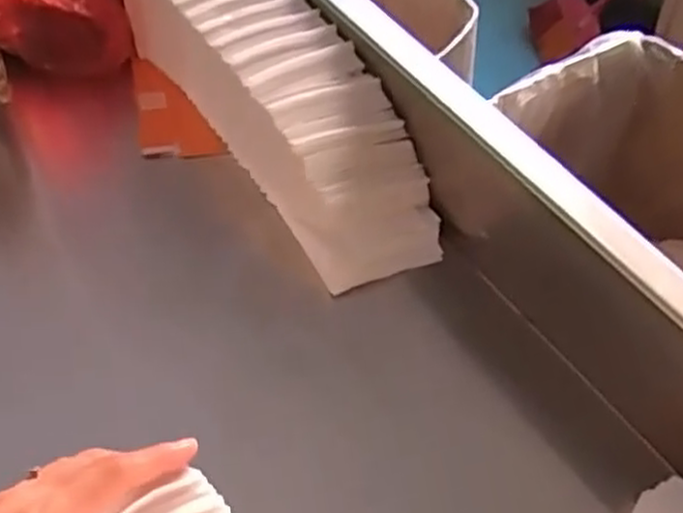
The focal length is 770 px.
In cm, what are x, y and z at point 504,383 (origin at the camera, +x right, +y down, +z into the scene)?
(12.5, 10.0, 60.7)

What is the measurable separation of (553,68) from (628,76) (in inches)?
4.89

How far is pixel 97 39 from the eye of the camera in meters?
0.679

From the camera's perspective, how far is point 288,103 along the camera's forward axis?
1.920 feet

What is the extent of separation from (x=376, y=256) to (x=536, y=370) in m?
0.149

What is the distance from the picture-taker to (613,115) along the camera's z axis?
98.9 centimetres

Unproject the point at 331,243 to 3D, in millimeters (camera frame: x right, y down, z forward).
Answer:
(-9, -9, 571)

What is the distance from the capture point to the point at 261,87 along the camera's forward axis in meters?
0.585

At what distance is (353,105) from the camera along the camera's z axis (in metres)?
0.594

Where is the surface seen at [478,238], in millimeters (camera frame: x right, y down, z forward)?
(102, -12, 601)

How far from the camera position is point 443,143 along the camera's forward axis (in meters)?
0.585

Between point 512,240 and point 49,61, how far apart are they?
441 mm

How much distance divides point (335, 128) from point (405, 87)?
64 millimetres

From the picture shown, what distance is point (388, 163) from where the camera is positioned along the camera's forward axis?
59.3cm

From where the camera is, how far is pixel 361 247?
22.90 inches

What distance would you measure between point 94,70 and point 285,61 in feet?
0.690

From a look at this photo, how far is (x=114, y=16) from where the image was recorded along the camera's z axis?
2.283 ft
